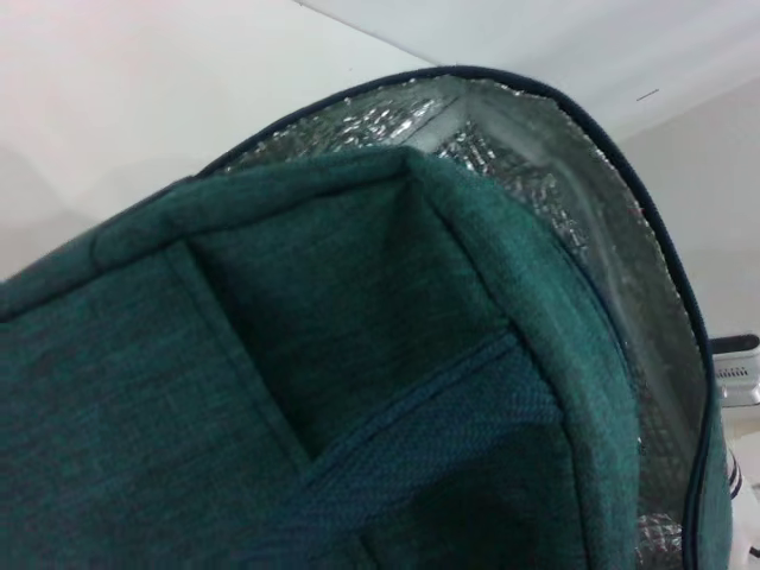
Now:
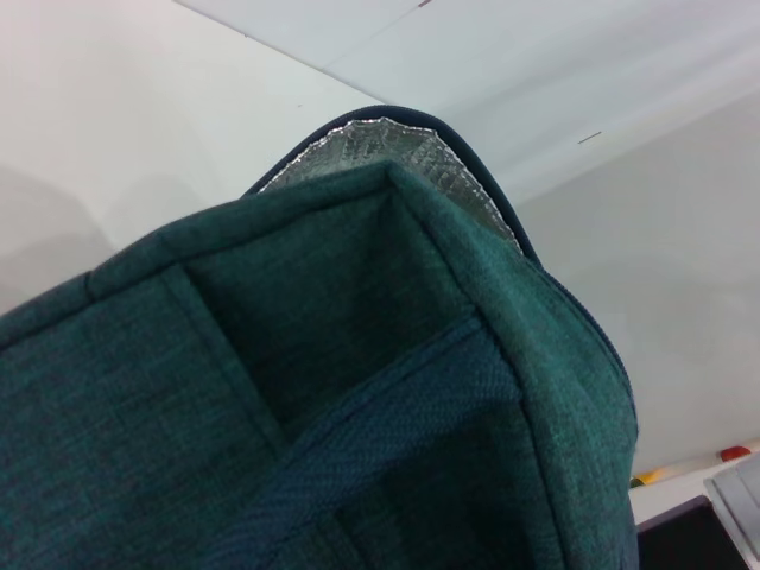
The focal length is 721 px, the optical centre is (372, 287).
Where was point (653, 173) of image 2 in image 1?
[715, 132]
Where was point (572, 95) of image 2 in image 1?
[626, 53]
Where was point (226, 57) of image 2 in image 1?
[281, 25]
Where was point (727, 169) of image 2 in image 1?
out of view
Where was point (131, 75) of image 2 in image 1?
[195, 44]
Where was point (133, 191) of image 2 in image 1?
[198, 150]
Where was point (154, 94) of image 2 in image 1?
[216, 61]
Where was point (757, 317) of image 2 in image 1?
out of view
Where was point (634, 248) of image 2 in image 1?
[694, 209]
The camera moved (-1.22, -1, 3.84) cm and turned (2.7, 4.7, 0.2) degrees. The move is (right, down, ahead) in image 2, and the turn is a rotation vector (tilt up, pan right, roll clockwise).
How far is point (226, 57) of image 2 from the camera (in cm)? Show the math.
Match in image 1: (281, 25)
Lens distortion: small
Without the rotation = (281, 25) rotated by (-2.7, -4.7, -0.2) degrees = (221, 60)
Disparity in x = 221 - 226 = -5 px, too small to triangulate
Depth ≈ 51.8 cm
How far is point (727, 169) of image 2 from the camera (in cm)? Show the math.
Match in image 1: out of view, so can't triangulate
Depth ≈ 141.1 cm
